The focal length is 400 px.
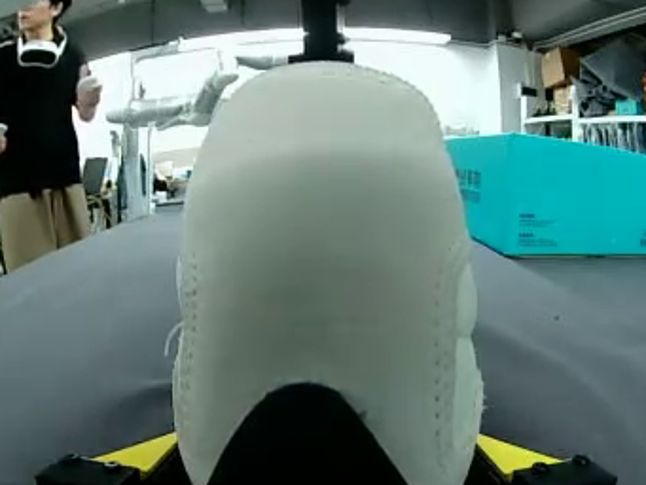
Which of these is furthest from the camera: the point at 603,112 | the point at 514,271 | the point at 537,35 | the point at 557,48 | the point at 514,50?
the point at 514,50

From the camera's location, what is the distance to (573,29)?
3.549m

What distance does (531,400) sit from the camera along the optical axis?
0.157m

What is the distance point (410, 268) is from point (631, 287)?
37.4cm

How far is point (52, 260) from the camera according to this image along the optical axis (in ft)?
1.644

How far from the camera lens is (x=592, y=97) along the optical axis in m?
2.979

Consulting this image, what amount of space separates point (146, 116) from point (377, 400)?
2.054 meters

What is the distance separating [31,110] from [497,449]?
1.430 metres

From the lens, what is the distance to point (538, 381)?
17.2 cm

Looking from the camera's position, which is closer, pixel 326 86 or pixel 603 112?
pixel 326 86

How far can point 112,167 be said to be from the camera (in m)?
2.186

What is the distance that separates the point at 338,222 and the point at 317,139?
0.018 meters

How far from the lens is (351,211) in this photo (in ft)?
0.236

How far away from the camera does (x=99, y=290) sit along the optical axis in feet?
1.138

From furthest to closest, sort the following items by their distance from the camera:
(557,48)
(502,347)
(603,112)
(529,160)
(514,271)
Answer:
(557,48), (603,112), (529,160), (514,271), (502,347)

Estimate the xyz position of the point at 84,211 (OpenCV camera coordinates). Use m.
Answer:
(-0.883, -0.141, 1.292)

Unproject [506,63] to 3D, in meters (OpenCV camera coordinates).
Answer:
(2.341, -2.402, 4.433)

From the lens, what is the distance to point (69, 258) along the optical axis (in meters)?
0.506

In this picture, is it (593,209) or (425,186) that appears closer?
(425,186)

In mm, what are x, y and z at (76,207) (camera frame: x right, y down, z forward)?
(-893, -154, 1253)

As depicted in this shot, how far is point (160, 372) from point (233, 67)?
4.994 feet

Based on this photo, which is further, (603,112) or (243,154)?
(603,112)
